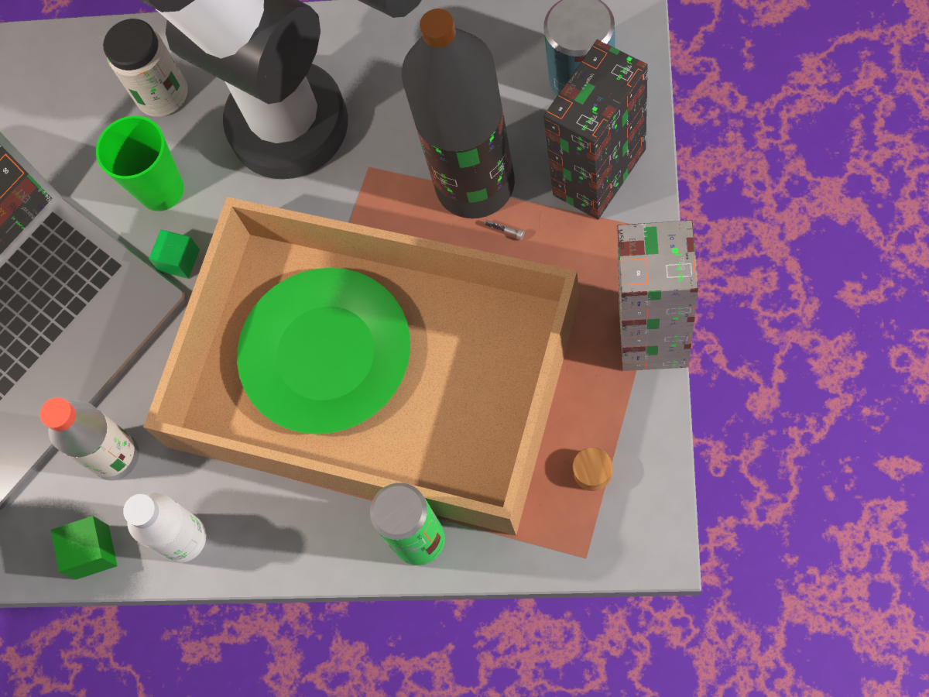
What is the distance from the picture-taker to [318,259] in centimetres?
147.1

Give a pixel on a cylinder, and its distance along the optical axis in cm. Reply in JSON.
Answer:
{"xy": [592, 468], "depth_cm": 133.7}

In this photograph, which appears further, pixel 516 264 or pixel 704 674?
pixel 704 674

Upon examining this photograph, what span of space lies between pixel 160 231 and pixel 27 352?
0.194 metres

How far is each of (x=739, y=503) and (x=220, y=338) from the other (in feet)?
3.653

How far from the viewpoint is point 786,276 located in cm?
238.2

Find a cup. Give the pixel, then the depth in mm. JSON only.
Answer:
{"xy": [135, 155], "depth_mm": 1495}

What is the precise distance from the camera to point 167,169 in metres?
1.453

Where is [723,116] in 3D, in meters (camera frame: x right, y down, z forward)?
(0.479, -0.429, 2.501)

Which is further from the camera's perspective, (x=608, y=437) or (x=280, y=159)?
(x=280, y=159)

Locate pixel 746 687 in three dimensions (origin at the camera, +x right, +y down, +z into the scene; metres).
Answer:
(0.450, 0.540, 2.157)

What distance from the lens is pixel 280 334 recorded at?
1.441m

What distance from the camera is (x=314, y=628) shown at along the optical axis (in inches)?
89.33

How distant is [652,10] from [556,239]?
30.1cm

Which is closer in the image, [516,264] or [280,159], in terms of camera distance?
[516,264]

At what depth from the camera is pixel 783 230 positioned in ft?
7.913

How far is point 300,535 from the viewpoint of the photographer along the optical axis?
1373mm

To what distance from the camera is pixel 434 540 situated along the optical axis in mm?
1296

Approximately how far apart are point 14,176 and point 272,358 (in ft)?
1.122
